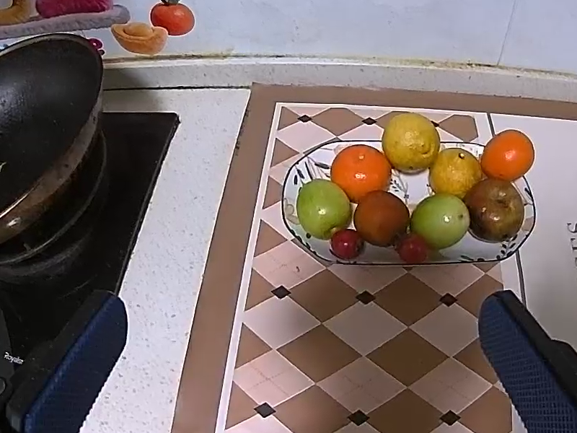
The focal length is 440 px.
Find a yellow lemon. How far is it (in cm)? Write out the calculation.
Location: (410, 141)
Edge pixels: (411, 112), (411, 174)
Size in pixels = 174 - 112 = 62 px
Real size ≈ 6.5 cm
Distance = focal length * real size / size in pixels = 440 * 6.5 / 62 = 46.1 cm
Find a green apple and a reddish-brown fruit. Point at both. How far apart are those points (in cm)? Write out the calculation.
Green apple: at (321, 208), depth ≈ 42.5 cm
Reddish-brown fruit: at (381, 216), depth ≈ 41.2 cm
Offset across the image ≈ 5.7 cm
Depth offset = 42.5 - 41.2 = 1.3 cm
Distance = sqrt(offset across the image^2 + depth offset^2) = sqrt(5.7^2 + 1.3^2) = 5.8 cm
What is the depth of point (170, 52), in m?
0.601
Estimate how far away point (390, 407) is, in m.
0.348
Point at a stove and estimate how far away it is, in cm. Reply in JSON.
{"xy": [135, 173], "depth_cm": 53.0}
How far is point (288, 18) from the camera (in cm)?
54.5
